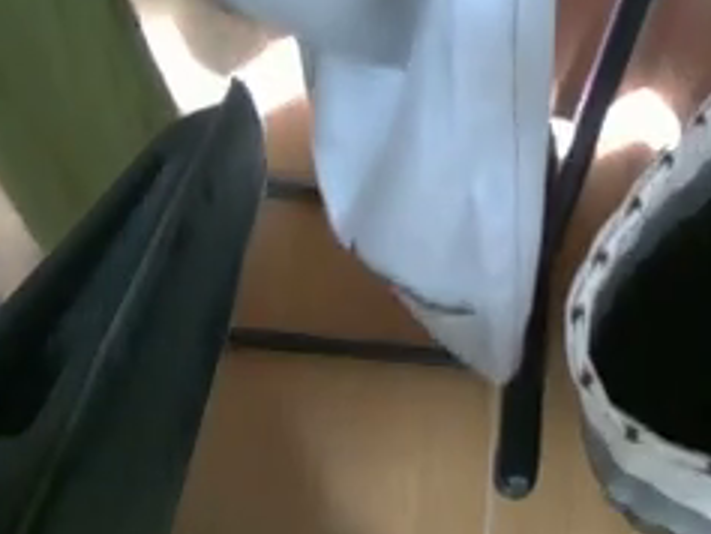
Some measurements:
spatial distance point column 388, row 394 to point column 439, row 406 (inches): 2
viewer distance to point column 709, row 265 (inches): 36
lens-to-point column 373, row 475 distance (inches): 35
